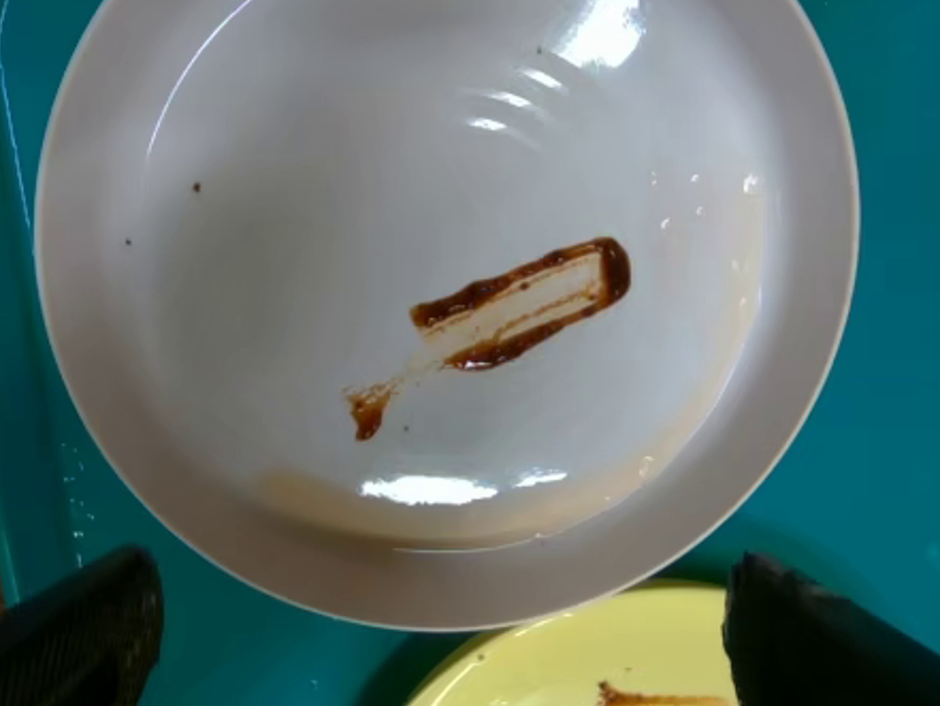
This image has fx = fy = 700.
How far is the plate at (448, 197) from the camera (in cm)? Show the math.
Real size ≈ 19.1 cm
Edges: (41, 290), (849, 290)
Size in the image = 849 - 41 = 808 px
Distance = focal length × real size / size in the image = 700 × 19.1 / 808 = 16.5 cm
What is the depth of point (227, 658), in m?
0.203
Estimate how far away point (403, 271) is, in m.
0.171
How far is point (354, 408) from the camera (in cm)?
18.0
